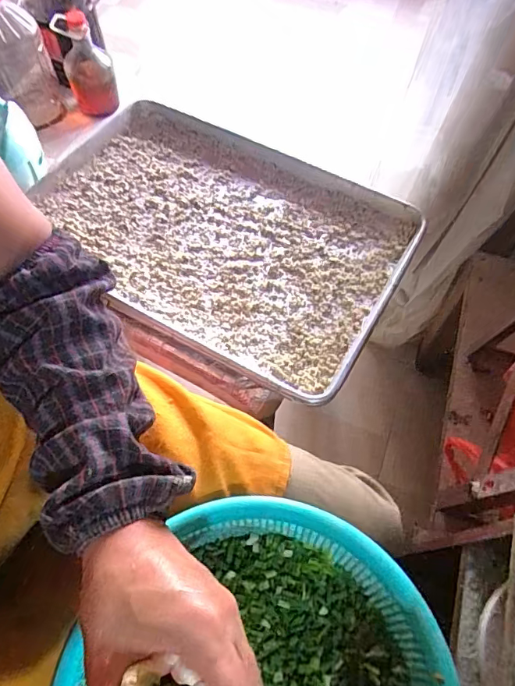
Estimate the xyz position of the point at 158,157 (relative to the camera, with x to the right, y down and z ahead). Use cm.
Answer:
(-19.3, -36.1, 88.2)

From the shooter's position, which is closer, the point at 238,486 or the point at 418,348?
the point at 238,486

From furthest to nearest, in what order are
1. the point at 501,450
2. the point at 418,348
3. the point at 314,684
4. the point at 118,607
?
the point at 418,348, the point at 501,450, the point at 314,684, the point at 118,607

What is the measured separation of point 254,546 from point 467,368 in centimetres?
48.8

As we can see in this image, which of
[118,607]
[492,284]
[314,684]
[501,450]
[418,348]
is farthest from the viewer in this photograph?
[418,348]

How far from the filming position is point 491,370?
714 mm

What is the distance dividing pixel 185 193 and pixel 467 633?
0.753m

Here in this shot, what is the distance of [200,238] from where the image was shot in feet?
2.549

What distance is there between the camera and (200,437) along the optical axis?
0.430 m

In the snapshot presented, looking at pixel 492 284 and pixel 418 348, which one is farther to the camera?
pixel 418 348

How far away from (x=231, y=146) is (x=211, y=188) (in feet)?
0.364

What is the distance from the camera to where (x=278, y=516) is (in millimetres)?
394

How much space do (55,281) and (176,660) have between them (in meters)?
0.243

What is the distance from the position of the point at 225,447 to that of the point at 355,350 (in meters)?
0.296

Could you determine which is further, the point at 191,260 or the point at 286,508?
the point at 191,260

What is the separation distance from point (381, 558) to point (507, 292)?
60.8 cm

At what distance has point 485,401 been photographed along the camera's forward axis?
71.2cm

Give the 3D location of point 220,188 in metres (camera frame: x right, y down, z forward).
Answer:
(-0.068, -0.285, 0.839)

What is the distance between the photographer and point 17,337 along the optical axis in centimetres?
31.3

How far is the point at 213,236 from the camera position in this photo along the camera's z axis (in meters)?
0.777

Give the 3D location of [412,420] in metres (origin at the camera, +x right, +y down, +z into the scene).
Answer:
(0.339, 0.170, 0.997)

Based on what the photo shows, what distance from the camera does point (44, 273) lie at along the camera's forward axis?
311 mm

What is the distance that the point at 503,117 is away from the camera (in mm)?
727
